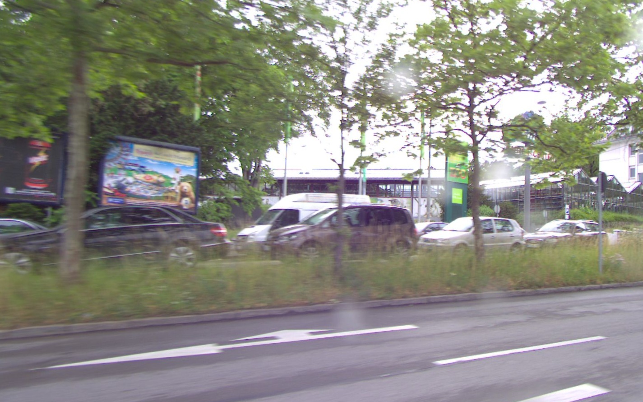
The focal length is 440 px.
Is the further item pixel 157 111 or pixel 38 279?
pixel 157 111

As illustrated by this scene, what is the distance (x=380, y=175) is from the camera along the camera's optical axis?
189ft

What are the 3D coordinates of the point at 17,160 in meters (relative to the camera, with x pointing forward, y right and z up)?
(17.23, -11.01, 1.40)

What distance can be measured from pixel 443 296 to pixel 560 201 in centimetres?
3821

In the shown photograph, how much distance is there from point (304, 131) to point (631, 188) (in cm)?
5661

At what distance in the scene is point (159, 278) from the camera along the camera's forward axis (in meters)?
8.24

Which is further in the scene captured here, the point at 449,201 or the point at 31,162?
the point at 449,201

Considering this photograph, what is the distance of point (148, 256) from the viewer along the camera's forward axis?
339 inches

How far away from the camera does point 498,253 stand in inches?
460

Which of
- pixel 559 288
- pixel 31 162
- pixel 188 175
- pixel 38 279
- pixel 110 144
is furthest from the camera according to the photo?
pixel 188 175

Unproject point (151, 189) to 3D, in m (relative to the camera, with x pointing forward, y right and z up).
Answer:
(19.41, -7.12, 0.45)

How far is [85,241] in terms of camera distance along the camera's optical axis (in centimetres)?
892

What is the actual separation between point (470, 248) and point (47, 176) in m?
15.6

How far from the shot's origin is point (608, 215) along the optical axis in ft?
138

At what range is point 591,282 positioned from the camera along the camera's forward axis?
37.2 feet

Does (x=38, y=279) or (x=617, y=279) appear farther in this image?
(x=617, y=279)

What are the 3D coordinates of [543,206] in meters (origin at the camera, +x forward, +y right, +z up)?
(42.93, 22.26, -0.49)

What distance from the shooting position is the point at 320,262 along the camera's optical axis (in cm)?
975

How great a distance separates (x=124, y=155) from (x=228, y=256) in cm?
1268

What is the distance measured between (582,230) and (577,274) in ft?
5.99

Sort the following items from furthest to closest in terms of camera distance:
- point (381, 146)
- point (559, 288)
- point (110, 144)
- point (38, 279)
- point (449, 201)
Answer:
point (449, 201) > point (110, 144) > point (381, 146) > point (559, 288) > point (38, 279)

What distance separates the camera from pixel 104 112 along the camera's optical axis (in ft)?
59.7

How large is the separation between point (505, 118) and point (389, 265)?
4853mm
